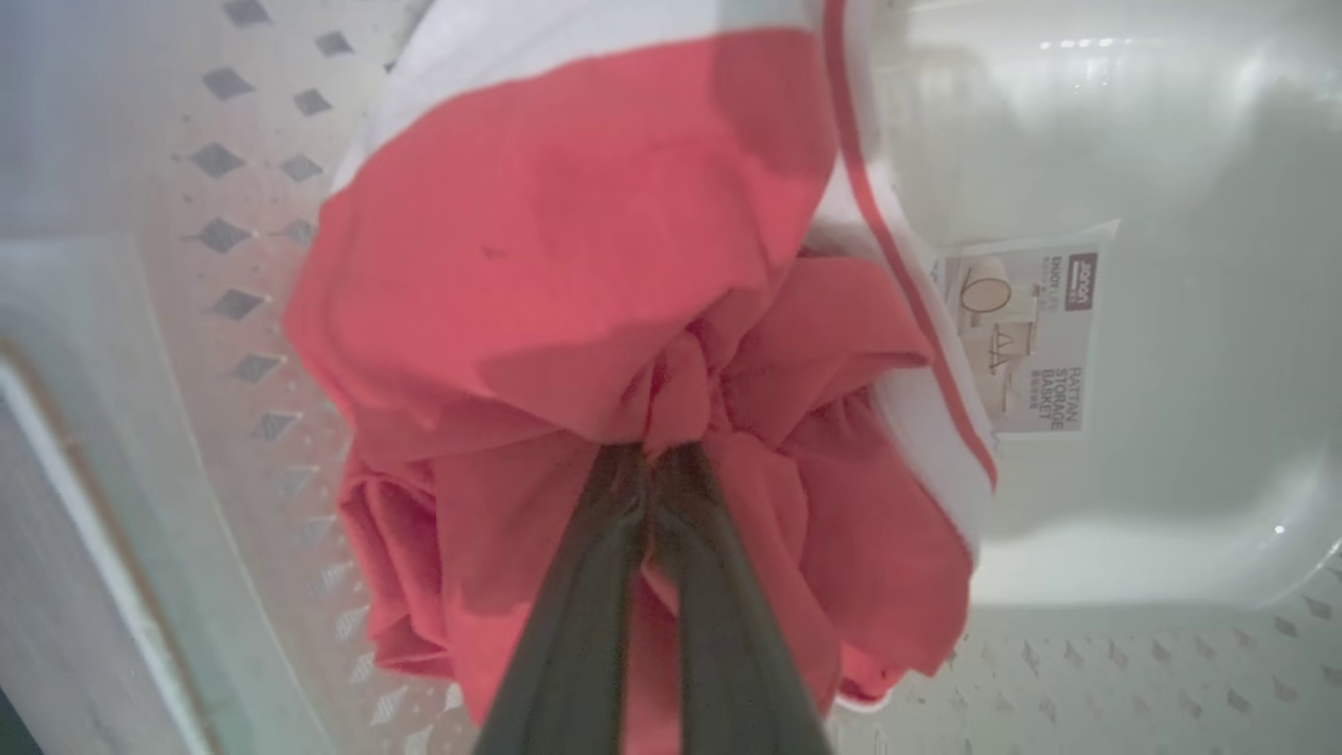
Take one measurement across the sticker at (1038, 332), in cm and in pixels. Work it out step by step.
Real span ≈ 6.1 cm
Edge pixels: (1023, 239), (1055, 434)
Span in pixels = √((1055 - 1023)² + (434 - 239)²) = 198 px
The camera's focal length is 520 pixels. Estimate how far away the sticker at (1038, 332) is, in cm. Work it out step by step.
Depth = focal length × real span / span in pixels = 520 × 6.1 / 198 = 16.0 cm
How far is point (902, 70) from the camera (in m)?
0.126
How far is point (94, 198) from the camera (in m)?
0.081
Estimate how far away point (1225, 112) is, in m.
0.113
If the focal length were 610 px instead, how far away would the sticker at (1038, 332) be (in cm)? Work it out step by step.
Depth = focal length × real span / span in pixels = 610 × 6.1 / 198 = 18.8 cm
